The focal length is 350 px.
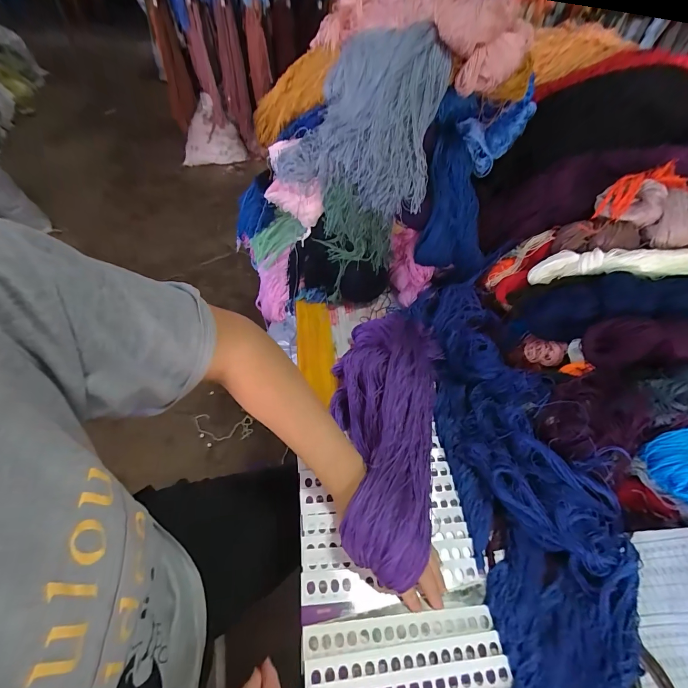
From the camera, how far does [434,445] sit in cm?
51.7

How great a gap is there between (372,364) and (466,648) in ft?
1.10

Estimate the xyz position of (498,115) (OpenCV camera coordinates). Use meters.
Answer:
(0.268, -0.396, 0.608)

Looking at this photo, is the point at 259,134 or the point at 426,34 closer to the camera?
the point at 426,34

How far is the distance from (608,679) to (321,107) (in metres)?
0.83

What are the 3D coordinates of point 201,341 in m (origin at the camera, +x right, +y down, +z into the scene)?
(-0.134, -0.003, 0.330)

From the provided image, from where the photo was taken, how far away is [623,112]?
58.5cm

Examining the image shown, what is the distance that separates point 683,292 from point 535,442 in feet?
0.86

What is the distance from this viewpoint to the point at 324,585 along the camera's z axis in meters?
0.40

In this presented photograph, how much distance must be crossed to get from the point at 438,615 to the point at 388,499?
13.4 cm

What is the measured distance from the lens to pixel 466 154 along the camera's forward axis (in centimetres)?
58.7

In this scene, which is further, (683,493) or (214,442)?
(214,442)

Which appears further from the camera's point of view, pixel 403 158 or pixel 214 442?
pixel 214 442

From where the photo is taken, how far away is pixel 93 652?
0.676 feet

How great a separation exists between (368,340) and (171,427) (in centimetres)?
96.2

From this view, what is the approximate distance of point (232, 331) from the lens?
38.3 cm

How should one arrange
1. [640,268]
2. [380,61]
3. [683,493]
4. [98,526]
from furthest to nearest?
[380,61] > [640,268] > [683,493] > [98,526]

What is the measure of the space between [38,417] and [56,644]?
12.0 centimetres

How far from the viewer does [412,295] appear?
0.70m

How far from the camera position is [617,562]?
1.275 ft

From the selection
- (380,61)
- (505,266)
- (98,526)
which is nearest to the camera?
(98,526)

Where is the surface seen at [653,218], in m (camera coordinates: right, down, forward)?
(0.444, -0.181, 0.503)

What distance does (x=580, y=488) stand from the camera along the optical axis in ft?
1.42
